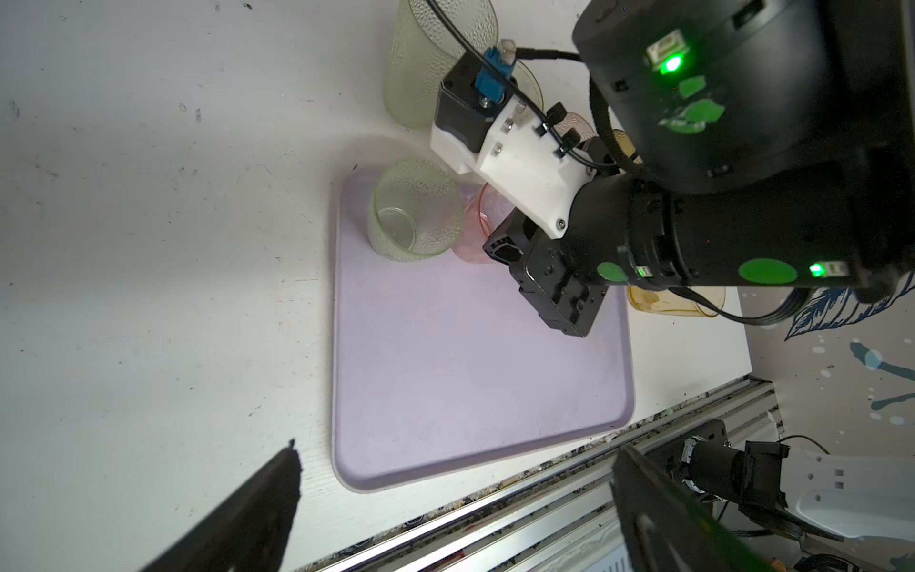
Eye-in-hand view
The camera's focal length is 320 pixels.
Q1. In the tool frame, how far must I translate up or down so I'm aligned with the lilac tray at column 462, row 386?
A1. down 152 mm

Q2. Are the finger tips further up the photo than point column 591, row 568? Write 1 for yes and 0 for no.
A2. 1

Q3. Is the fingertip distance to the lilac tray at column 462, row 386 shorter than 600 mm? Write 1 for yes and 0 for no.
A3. 1

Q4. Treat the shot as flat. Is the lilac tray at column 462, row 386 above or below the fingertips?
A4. above

